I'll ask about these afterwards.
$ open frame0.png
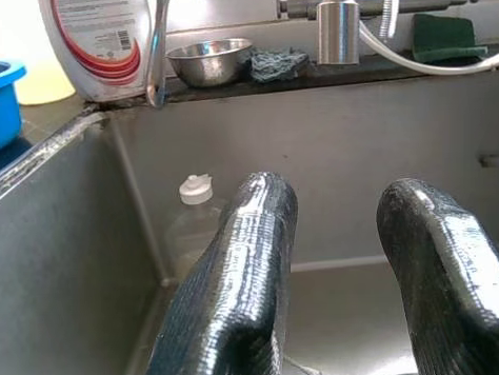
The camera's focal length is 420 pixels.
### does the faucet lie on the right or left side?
right

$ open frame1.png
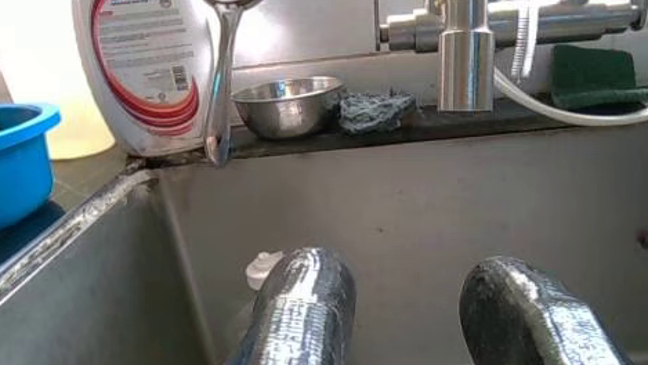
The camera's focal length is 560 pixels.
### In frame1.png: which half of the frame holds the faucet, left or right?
right

